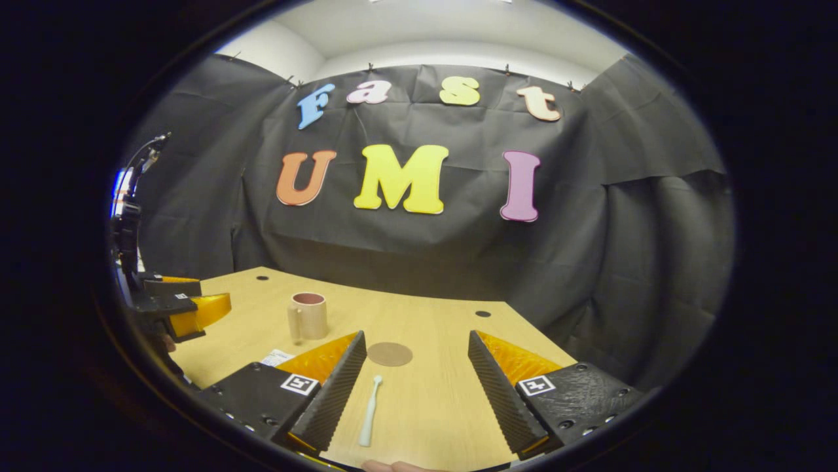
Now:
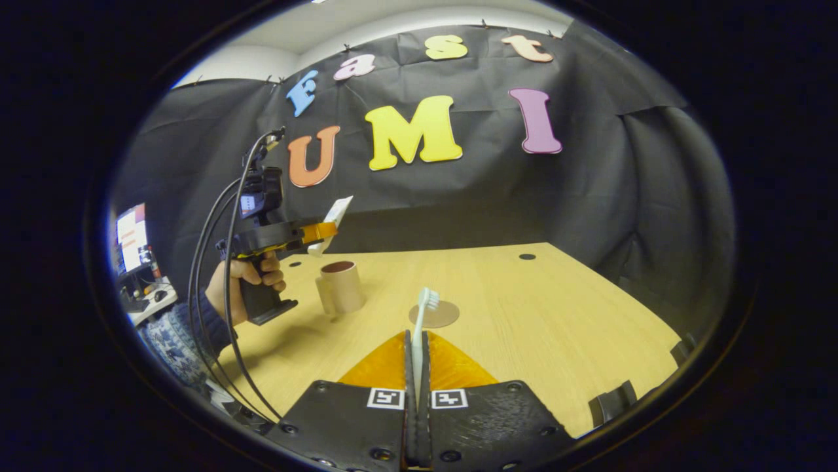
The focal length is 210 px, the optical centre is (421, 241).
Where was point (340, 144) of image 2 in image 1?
[332, 172]
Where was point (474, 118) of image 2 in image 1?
[463, 175]
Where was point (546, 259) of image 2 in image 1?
[499, 318]
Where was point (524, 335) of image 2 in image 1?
[464, 385]
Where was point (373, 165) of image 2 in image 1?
[357, 202]
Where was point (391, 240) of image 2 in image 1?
[358, 276]
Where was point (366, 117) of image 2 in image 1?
[364, 150]
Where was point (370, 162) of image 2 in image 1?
[355, 198]
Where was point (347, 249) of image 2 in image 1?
[315, 276]
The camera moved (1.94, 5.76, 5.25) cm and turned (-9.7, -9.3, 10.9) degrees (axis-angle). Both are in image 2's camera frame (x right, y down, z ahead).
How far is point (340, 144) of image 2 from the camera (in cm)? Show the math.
In image 1: (332, 172)
Lens distortion: too large to triangulate
Depth by eye: about 76.5 cm
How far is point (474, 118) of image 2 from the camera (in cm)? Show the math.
In image 1: (463, 175)
Lens distortion: too large to triangulate
Depth by eye: about 61.4 cm
